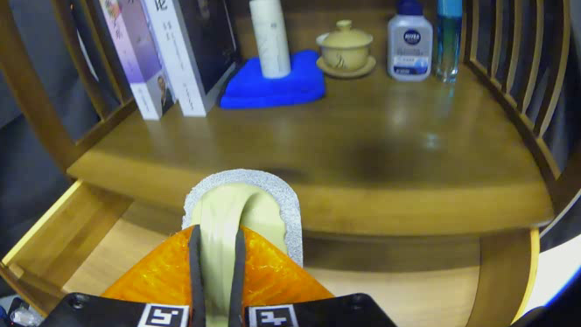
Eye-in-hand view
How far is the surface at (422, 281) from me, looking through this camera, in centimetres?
25.6 centimetres
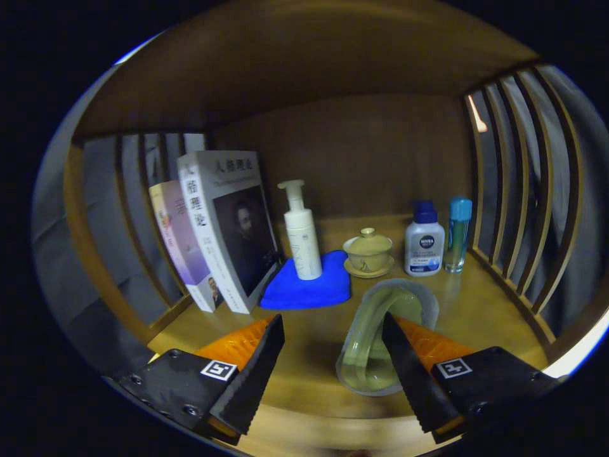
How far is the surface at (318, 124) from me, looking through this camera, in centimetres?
33.6 centimetres
